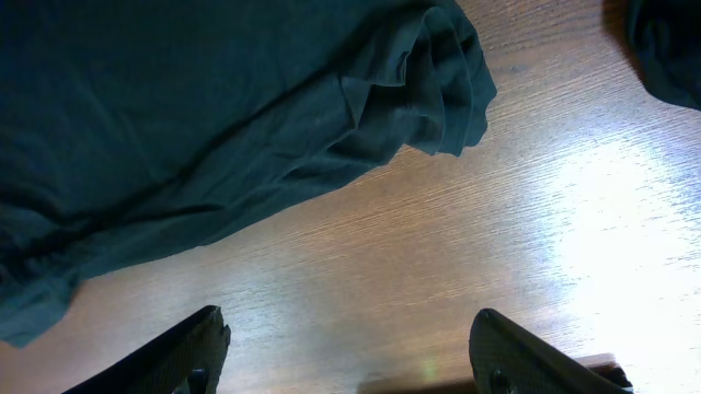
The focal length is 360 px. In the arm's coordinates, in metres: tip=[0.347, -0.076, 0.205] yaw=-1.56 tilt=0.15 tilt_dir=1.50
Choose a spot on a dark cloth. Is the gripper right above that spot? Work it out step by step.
Dark cloth: at (200, 111)
Going straight down, the gripper lands at: (385, 142)
Gap right in the image: about -0.157 m
Gap up in the image: about 0.014 m
Image right, in the arm's axes = (cos(yaw), sin(yaw)) = (cos(-1.56), sin(-1.56)) = (0.011, -1.000)
Image up, in the arm's axes = (-sin(yaw), cos(yaw)) = (1.000, 0.011)
Move = gap right * image right + gap up * image up = -0.157 * (0.011, -1.000) + 0.014 * (1.000, 0.011) = (0.012, 0.157) m
New position = tip + move = (0.347, -0.076) + (0.012, 0.157) = (0.359, 0.081) m
Distance to move = sqrt(0.012^2 + 0.157^2) = 0.157 m
Lined up (within 0.02 m)? 0.157 >= 0.02, so no
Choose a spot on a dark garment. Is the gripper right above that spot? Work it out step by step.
Dark garment: at (663, 26)
Going straight down, the gripper lands at: (385, 142)
Gap right in the image: about 0.163 m
Gap up in the image: about 0.078 m
Image right, in the arm's axes = (cos(yaw), sin(yaw)) = (cos(-1.56), sin(-1.56)) = (0.011, -1.000)
Image up, in the arm's axes = (-sin(yaw), cos(yaw)) = (1.000, 0.011)
Move = gap right * image right + gap up * image up = 0.163 * (0.011, -1.000) + 0.078 * (1.000, 0.011) = (0.080, -0.162) m
New position = tip + move = (0.347, -0.076) + (0.080, -0.162) = (0.427, -0.238) m
Distance to move = sqrt(0.080^2 + (-0.162)^2) = 0.181 m
Lined up (within 0.02 m)? 0.181 >= 0.02, so no
